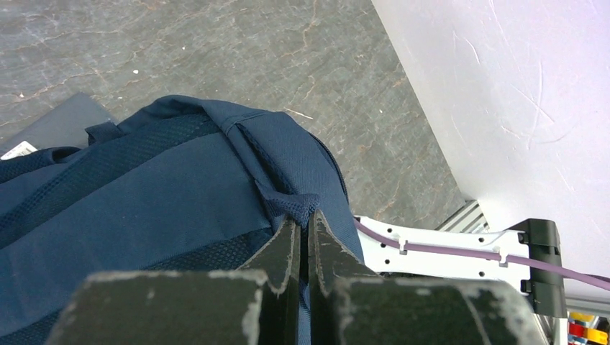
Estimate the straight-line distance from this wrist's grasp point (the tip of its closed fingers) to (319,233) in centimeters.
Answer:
4.5

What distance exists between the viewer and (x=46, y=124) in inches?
17.57

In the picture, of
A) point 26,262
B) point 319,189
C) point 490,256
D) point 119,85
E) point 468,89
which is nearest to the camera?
point 319,189

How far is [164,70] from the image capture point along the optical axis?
0.552 m

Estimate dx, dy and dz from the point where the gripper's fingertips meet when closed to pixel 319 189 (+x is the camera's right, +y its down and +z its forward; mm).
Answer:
(7, -9, 34)

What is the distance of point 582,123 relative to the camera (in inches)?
24.60

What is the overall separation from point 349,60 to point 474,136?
15.14 inches

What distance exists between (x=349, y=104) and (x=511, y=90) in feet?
1.207

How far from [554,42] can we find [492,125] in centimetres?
21.3

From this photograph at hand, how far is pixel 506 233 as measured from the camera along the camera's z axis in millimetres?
314

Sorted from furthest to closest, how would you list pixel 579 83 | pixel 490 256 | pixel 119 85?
pixel 579 83, pixel 119 85, pixel 490 256

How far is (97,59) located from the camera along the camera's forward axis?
50.5 cm

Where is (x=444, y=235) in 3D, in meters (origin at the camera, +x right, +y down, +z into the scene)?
(0.144, 0.066, 0.331)

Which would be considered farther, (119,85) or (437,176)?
(437,176)

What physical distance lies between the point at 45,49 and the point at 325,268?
2.007 ft

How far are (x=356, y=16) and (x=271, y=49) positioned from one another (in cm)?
28.7

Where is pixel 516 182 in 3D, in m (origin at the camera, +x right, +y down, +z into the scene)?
(0.517, 0.023, 0.773)

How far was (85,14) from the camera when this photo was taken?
1.673 feet

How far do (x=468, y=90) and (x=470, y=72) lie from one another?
42 millimetres

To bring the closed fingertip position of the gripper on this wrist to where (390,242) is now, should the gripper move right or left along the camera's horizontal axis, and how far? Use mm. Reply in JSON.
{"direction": "right", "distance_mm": 89}

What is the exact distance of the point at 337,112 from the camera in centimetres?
71.3

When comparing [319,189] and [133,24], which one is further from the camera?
[133,24]

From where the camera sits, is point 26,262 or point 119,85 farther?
point 119,85

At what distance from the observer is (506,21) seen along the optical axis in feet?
2.159

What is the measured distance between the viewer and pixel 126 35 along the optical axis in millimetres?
533

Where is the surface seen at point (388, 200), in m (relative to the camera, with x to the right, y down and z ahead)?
(0.186, 0.064, 0.732)

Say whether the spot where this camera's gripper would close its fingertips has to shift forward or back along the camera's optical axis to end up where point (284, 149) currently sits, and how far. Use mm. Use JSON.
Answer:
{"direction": "forward", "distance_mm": 41}
